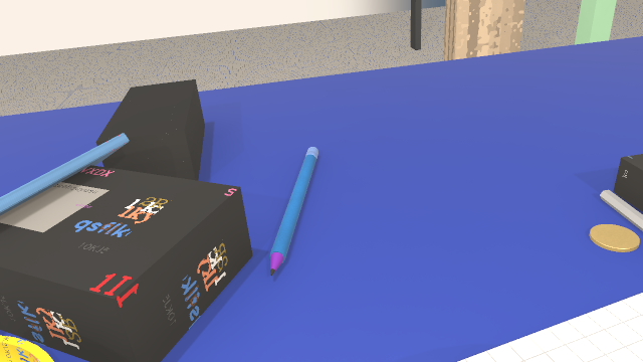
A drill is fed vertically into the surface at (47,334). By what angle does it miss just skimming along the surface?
0°
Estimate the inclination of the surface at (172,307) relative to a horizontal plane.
90°
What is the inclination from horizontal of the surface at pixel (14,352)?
82°
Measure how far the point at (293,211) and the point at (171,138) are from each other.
8.6 cm
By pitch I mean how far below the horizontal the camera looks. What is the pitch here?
28°
